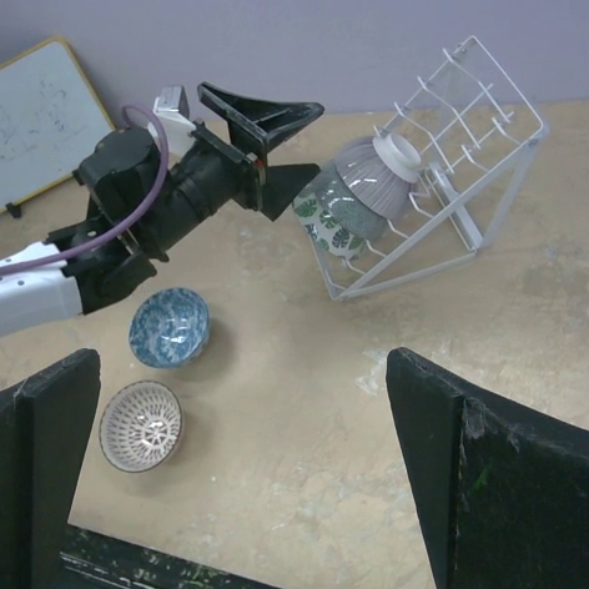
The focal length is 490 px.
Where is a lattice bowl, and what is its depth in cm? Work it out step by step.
Position in the image: (141, 421)
Edges: (141, 382), (141, 471)
Size in the image = 471 − 382 = 89 px
Real size ≈ 11.1 cm
Distance from the camera = focal length × real size / size in the image = 490 × 11.1 / 89 = 61.1 cm
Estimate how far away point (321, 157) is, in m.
0.787
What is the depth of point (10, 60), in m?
0.831
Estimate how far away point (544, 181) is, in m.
0.652
